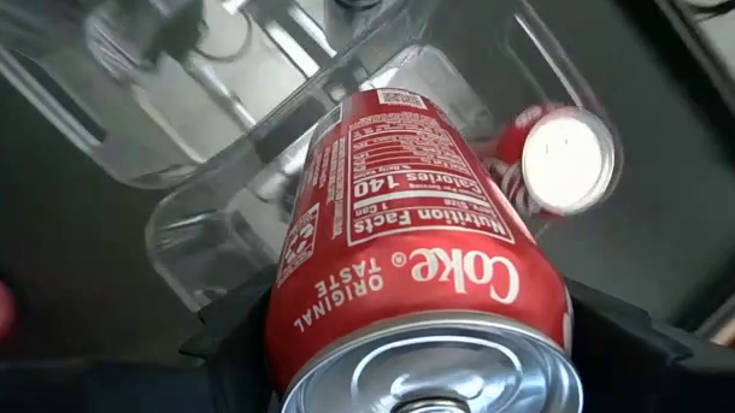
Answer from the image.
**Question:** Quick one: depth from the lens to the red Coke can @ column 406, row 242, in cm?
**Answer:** 6.7 centimeters

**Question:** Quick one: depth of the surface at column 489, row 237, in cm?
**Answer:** 7.0 centimeters

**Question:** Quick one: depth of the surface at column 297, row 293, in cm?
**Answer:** 7.2 centimeters

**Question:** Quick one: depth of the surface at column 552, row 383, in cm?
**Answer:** 7.1 centimeters

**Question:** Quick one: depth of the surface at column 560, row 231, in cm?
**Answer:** 34.8 centimeters

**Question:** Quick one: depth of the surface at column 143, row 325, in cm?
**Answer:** 32.0 centimeters

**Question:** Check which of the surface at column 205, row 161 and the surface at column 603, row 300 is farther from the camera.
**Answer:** the surface at column 205, row 161

